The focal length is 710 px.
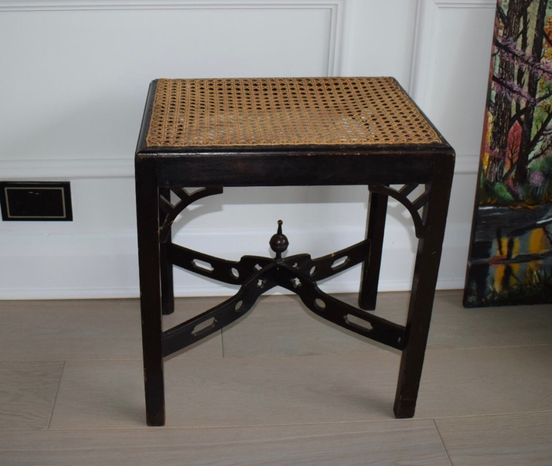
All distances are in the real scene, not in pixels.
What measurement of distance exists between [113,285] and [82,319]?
11 cm

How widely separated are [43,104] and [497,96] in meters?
0.93

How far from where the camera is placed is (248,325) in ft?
4.98

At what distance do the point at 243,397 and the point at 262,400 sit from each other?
0.04m

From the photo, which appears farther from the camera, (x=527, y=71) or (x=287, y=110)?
(x=527, y=71)

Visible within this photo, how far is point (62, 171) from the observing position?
1.49 m

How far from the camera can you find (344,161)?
41.4 inches

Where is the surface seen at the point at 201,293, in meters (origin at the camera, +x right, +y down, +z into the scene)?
(-0.17, 0.14, 1.62)

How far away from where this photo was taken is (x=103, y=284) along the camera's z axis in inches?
62.7

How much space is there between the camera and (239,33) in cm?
140

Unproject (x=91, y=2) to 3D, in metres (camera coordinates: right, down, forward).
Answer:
(-0.35, -0.44, 1.34)

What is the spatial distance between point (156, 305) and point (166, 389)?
10.3 inches

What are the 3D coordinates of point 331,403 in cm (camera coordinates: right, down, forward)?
(10, 31, 129)

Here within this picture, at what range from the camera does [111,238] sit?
1.55 meters

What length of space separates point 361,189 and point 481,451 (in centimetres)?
62

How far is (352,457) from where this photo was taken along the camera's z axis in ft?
3.86

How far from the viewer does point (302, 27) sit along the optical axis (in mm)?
1402

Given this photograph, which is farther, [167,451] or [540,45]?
[540,45]

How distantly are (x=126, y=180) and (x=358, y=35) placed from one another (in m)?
0.57

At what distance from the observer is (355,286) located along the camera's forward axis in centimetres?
164

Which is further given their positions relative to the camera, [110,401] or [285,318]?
[285,318]
